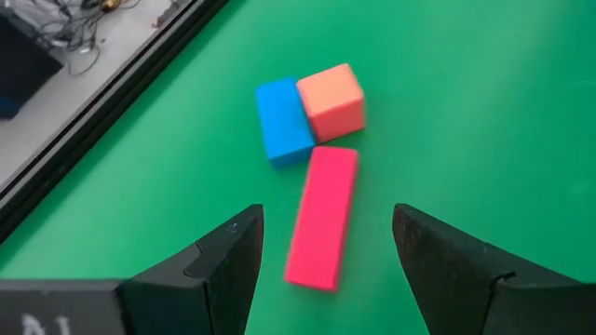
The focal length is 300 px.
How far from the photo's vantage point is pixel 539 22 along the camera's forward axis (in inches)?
7.96

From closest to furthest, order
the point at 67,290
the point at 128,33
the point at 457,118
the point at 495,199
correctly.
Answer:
the point at 67,290 < the point at 495,199 < the point at 457,118 < the point at 128,33

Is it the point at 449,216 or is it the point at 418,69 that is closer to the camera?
the point at 449,216

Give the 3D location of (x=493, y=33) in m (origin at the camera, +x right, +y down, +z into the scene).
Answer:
(0.134, -0.095, 0.207)

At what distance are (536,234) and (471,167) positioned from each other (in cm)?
4.5

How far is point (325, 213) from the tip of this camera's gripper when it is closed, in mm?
46

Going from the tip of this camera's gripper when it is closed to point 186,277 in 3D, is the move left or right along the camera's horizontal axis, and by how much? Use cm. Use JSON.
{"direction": "left", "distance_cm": 3.2}

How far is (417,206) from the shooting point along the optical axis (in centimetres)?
16.5

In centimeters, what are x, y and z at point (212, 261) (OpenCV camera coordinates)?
(-1.9, 2.0, 6.5)

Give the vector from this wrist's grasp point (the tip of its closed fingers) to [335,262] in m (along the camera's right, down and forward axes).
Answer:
(0.007, 0.025, 0.034)

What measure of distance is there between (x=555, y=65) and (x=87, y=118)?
0.33 m

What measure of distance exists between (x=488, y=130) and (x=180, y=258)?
7.11 inches

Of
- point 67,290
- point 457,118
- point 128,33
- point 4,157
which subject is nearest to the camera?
point 67,290

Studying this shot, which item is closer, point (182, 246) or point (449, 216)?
point (449, 216)

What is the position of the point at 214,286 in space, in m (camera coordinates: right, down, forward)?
(-0.018, 0.024, 0.062)

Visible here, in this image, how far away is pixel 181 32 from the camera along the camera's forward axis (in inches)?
10.44

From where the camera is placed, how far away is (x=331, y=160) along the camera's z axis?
16.9 cm

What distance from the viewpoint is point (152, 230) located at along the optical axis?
0.638 feet

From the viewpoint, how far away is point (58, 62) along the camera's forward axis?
1970 millimetres

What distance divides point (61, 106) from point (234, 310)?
216.4 cm

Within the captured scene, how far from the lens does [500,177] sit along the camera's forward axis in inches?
6.39

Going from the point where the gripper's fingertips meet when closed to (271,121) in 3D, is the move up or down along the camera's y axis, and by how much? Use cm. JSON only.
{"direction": "up", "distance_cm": 5.0}

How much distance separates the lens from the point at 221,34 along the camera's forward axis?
272 mm

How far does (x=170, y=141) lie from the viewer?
0.744 feet

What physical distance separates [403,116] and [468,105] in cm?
4.0

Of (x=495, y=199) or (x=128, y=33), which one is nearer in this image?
(x=495, y=199)

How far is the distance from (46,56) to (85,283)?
2.74 metres
